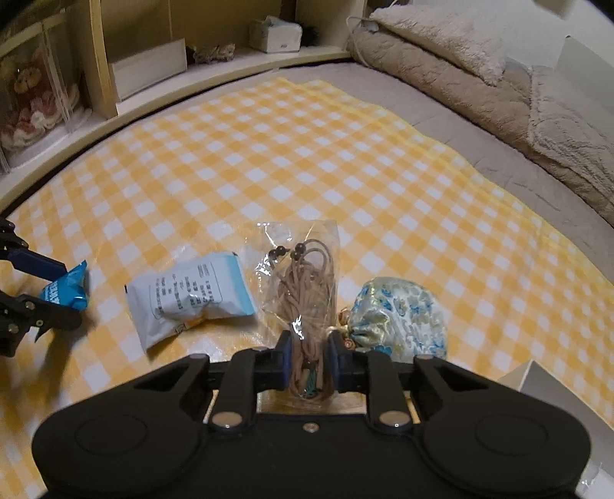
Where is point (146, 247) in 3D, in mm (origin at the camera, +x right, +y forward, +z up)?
(-149, 223, 17)

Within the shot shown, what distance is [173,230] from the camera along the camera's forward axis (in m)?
0.239

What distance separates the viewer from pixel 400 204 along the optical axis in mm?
318

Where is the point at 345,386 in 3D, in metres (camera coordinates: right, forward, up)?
(0.011, 0.092, -0.041)

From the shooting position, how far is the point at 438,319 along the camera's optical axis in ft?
0.645

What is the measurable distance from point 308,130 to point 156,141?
0.698ft

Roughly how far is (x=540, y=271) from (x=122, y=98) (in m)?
0.705

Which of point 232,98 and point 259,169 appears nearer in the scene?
point 259,169

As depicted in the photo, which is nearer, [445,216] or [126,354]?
[126,354]

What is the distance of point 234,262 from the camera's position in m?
0.218

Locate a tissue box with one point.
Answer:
[274,34]

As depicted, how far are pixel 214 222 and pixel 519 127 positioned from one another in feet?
2.250

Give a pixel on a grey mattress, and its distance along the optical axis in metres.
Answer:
[479, 130], 0.533 metres

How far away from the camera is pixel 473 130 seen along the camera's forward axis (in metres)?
0.523

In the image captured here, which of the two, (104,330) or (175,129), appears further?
(175,129)

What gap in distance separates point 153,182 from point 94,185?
0.277ft

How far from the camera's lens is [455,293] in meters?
0.256

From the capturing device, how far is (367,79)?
57.4cm

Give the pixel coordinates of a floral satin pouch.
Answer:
[403,318]

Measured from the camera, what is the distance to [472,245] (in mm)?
298
